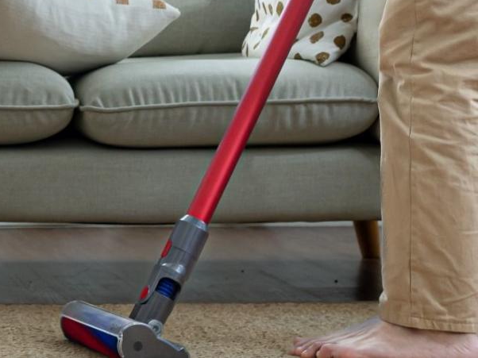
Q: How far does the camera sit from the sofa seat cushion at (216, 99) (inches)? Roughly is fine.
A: 108 in.
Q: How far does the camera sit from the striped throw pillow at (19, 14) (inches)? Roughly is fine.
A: 106 in.
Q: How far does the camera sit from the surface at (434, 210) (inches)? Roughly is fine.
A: 86 in.
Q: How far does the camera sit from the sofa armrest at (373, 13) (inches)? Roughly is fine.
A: 113 in.
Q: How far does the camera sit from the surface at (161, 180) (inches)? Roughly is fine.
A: 108 in.
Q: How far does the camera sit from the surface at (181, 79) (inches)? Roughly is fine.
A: 108 in.
